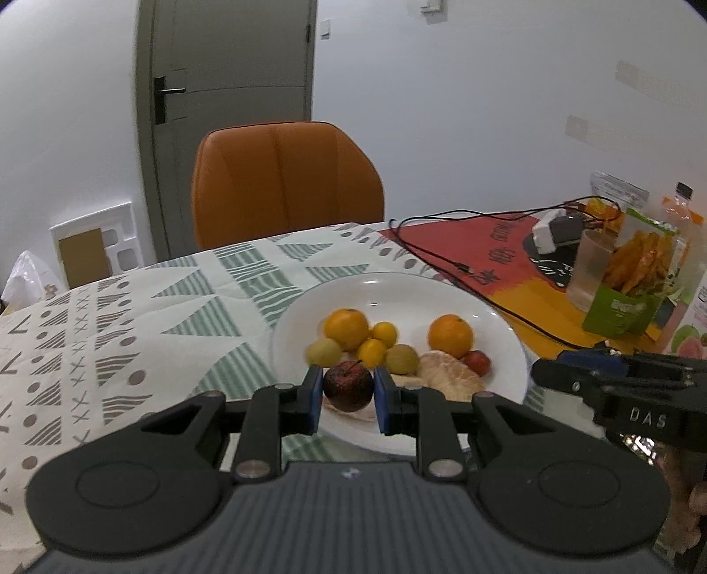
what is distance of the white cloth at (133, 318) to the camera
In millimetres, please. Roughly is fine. 298 mm
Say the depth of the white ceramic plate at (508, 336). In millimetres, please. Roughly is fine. 263 mm
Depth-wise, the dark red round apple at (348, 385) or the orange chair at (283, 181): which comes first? the dark red round apple
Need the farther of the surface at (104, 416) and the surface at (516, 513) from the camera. the surface at (104, 416)
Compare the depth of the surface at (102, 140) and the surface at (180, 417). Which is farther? the surface at (102, 140)
